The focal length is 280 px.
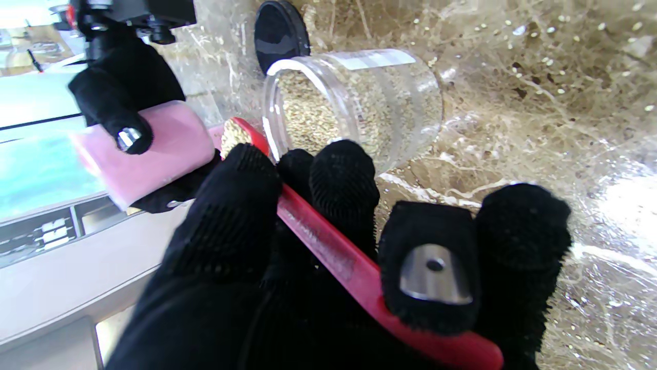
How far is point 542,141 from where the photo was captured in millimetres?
150

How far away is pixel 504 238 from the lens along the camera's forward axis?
0.214 ft

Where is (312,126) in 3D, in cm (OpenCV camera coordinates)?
(-1.2, -4.0, 17.8)

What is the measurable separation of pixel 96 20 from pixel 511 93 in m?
0.287

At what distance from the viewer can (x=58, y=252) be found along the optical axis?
749 millimetres

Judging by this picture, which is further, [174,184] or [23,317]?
[23,317]

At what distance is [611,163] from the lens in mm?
132

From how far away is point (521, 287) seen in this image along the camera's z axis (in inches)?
2.60

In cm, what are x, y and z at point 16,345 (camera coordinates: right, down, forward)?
(-67.8, 33.3, 58.5)

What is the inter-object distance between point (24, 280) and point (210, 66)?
74.9 centimetres

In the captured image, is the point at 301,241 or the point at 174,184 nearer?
the point at 301,241

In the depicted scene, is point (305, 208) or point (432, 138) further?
point (432, 138)

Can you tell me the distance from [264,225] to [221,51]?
394 millimetres

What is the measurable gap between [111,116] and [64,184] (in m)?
2.896

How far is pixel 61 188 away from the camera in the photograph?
7.266 feet

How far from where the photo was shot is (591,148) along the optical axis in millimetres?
136

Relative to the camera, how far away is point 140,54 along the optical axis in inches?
8.90

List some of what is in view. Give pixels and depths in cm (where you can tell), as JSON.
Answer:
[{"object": "black round lid", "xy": [279, 33], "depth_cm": 26.8}, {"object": "red scoop", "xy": [333, 246], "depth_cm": 8.2}, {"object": "marble table", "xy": [539, 77], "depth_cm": 14.1}, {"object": "clear jar", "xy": [354, 105]}, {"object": "pink cup", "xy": [149, 151]}]
